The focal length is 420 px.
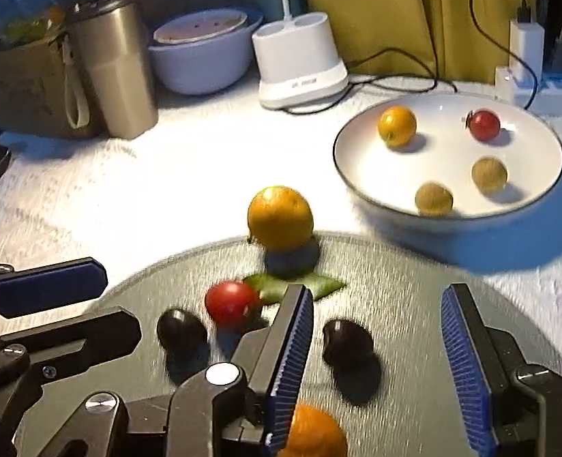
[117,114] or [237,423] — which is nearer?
[237,423]

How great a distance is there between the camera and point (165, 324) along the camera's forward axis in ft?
0.750

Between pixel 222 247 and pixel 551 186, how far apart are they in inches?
9.04

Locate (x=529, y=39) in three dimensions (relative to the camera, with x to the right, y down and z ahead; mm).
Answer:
(236, -184, 325)

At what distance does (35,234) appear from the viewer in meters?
0.357

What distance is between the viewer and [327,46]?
1.474 ft

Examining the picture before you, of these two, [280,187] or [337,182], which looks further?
[337,182]

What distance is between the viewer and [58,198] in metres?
0.394

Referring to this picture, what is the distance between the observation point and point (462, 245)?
25.5cm

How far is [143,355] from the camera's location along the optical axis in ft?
0.792

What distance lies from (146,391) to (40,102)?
0.417 metres

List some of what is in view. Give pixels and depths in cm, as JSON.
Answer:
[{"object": "white power strip", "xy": [547, 87], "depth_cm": 33.9}, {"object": "steel tumbler", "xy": [114, 67], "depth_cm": 39.5}, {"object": "white gooseneck desk lamp", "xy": [301, 60], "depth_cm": 45.5}, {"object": "pale round bowl", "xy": [202, 56], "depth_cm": 44.5}]

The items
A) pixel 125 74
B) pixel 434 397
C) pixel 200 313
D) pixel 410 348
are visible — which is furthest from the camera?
pixel 125 74

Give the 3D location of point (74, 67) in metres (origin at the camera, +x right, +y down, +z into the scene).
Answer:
(-0.242, -0.168, 0.407)

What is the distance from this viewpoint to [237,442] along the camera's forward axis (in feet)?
0.238

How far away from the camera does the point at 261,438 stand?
74 mm

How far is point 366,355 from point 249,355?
0.396ft

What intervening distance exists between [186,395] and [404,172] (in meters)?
0.275
